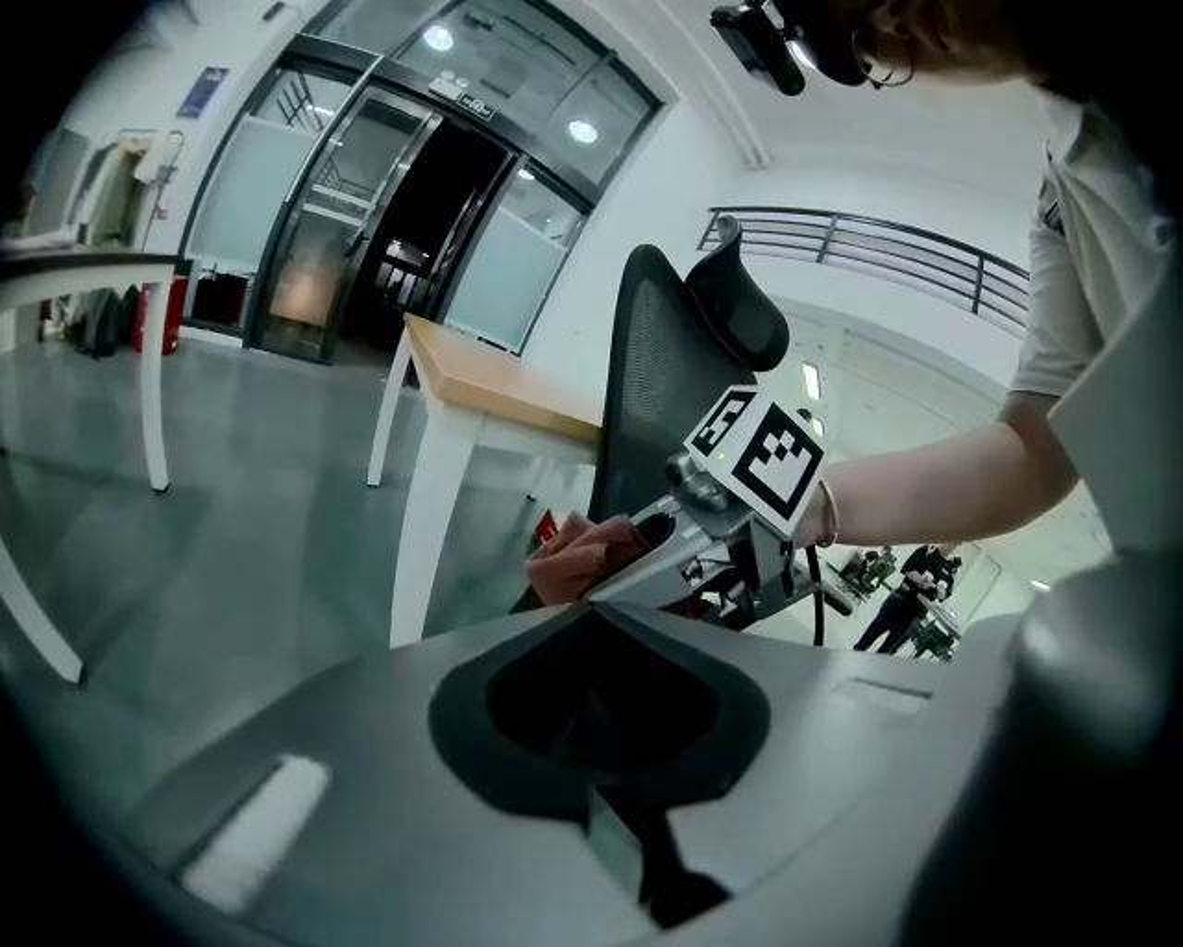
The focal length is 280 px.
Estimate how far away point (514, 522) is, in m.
1.360
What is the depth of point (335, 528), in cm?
75.5
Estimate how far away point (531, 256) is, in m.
2.341
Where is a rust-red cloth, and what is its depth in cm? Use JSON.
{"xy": [588, 550], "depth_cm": 17.9}
